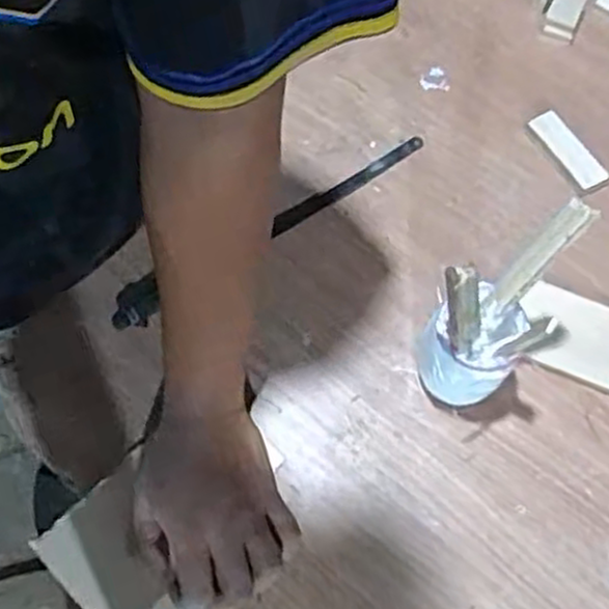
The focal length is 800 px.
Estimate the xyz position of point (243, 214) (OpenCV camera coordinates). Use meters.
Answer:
(-0.034, -0.050, 0.438)

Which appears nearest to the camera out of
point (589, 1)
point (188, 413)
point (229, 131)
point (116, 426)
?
point (229, 131)

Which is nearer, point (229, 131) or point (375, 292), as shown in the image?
point (229, 131)

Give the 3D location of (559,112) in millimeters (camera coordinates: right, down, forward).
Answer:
(222, -168, 698)

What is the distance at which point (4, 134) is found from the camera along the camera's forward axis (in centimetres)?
34.7

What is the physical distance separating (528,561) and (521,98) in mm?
391

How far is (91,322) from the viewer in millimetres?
628

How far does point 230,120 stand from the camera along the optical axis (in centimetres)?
40.9

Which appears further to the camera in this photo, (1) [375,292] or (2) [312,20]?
(1) [375,292]

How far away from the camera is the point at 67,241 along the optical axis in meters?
0.52

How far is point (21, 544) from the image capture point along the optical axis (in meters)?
1.27

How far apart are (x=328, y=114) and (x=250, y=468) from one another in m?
0.32

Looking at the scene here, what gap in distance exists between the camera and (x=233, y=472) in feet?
1.78

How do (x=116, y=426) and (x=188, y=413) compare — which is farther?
(x=116, y=426)

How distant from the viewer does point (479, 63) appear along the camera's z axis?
73.2 cm

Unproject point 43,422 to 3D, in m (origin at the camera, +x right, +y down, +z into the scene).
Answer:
(-0.199, 0.089, 0.602)

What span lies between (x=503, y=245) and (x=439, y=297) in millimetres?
71

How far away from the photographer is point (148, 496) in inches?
21.31

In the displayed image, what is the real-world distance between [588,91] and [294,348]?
0.35 m

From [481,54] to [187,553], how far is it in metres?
0.51

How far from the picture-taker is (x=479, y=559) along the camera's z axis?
1.877 ft

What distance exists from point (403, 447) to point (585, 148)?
0.30 metres

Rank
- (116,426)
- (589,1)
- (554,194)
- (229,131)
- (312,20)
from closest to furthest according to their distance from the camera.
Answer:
(312,20), (229,131), (116,426), (554,194), (589,1)
